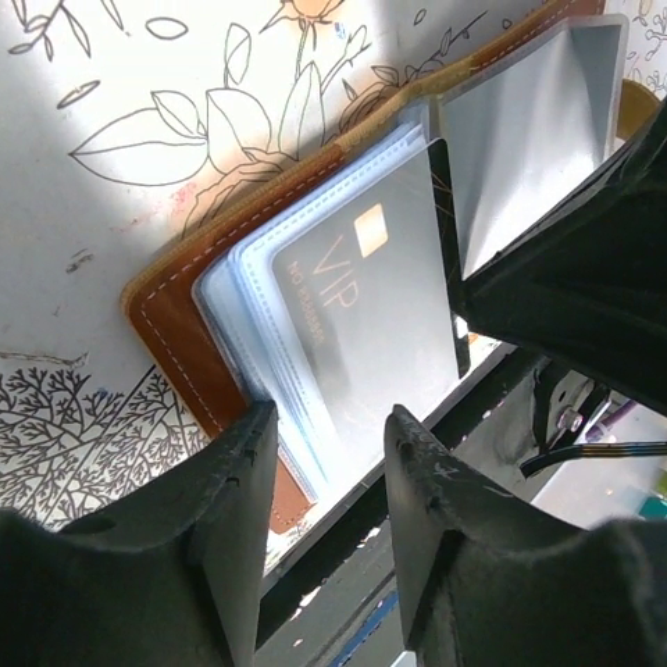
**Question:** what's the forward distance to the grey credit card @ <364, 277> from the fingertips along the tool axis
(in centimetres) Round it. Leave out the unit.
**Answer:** 3

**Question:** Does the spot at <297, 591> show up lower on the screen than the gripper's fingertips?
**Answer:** Yes.

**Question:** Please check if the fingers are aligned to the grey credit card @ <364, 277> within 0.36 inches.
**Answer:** No.

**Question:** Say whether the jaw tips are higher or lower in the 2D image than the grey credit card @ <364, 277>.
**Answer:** Lower.

